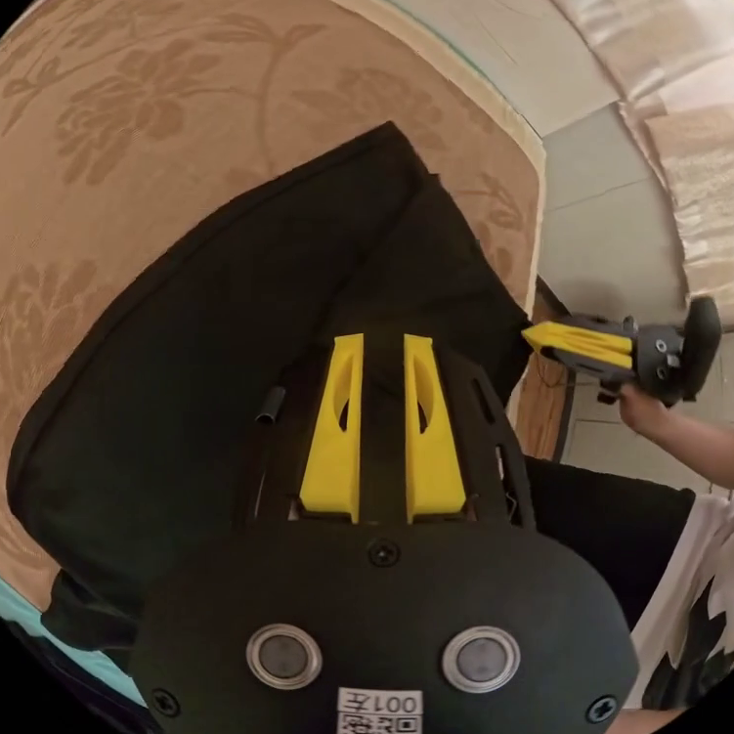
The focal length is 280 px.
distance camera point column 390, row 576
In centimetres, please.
~4.6 cm.
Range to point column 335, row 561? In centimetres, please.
~5.0 cm.
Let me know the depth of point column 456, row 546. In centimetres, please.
~5.0 cm.
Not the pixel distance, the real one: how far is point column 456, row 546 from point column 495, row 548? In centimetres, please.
~0.8 cm.
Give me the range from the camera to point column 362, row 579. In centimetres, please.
~4.7 cm.
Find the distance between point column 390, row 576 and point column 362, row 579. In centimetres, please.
~0.6 cm.
